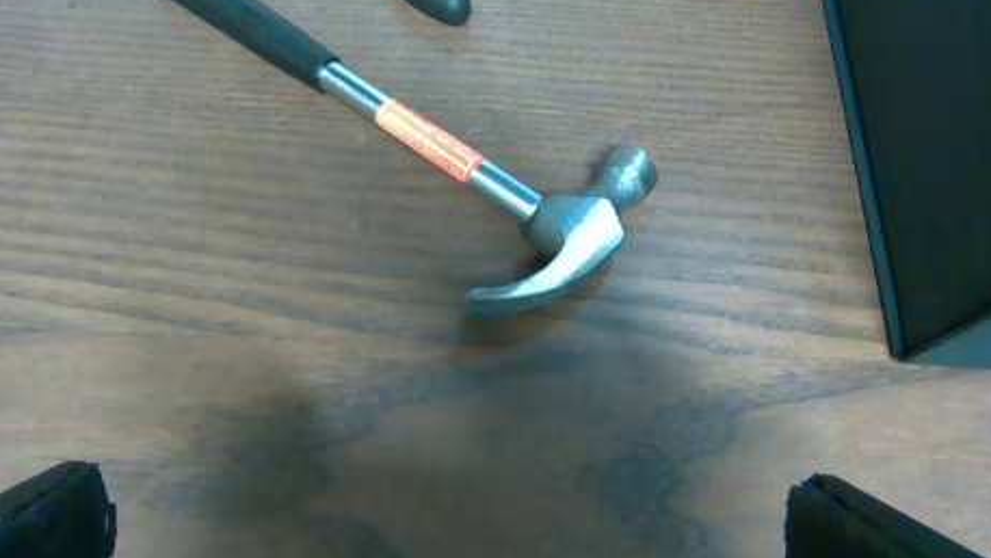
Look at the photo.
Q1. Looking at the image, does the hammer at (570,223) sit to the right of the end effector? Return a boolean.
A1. true

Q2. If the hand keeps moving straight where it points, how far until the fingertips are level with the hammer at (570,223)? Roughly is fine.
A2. 10 cm

